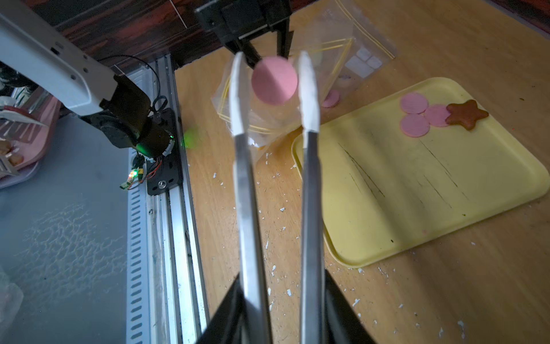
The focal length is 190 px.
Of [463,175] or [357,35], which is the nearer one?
[463,175]

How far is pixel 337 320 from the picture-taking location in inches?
2.54

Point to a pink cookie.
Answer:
(274, 80)

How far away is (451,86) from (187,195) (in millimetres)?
512

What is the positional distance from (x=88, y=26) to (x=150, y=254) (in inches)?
21.07

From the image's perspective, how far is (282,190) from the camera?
332 mm

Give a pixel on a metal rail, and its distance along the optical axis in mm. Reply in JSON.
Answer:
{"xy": [166, 238], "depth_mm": 341}

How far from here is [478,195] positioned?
0.27 metres

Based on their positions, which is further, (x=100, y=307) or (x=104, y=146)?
(x=104, y=146)

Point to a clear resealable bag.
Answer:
(268,118)

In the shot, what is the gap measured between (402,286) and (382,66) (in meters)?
0.37

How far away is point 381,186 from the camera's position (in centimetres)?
29.9

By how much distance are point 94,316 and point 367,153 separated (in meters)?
0.51

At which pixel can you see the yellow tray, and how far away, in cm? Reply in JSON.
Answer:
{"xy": [417, 209], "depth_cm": 27.7}

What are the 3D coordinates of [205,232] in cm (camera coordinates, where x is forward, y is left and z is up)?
(33.2, 12.6, -10.0)

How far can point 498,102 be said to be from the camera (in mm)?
315

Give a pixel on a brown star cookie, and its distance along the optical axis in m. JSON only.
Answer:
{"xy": [465, 114], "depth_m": 0.306}

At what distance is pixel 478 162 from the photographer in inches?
11.18

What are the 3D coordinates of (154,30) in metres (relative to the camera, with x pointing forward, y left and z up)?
(0.514, 0.332, 0.348)

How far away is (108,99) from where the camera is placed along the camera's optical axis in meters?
0.29

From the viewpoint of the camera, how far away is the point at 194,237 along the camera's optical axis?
334mm
